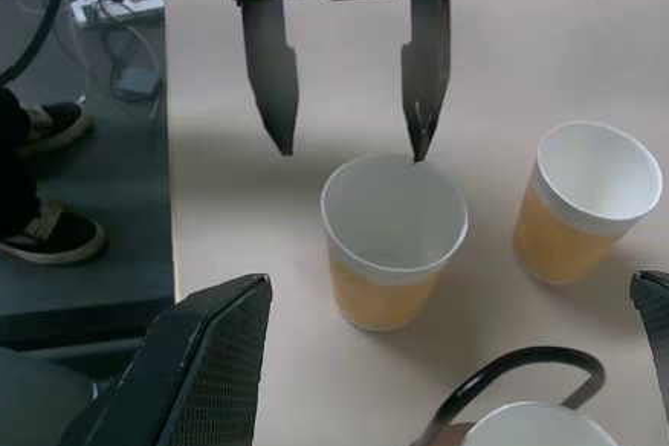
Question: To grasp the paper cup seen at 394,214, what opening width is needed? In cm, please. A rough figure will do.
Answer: about 7 centimeters

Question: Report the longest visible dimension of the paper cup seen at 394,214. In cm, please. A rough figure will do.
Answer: about 10 centimeters

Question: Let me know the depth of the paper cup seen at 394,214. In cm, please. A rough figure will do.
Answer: about 34 centimeters

